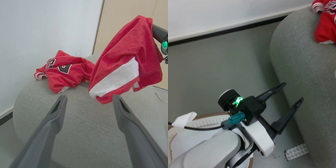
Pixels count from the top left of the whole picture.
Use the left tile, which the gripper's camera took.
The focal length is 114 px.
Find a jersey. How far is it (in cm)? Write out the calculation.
Location: (63, 74)
Opposite edges: (48, 86), (82, 58)
Span in the image = √((82 - 48)² + (86 - 58)²) = 44 px
True span ≈ 15.9 cm
Depth = focal length · true span / span in the image = 114 · 15.9 / 44 = 41.2 cm
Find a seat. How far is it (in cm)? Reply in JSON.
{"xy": [77, 133], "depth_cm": 34.0}
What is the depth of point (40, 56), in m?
0.747
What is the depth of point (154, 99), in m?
0.480
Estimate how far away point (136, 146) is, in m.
0.063
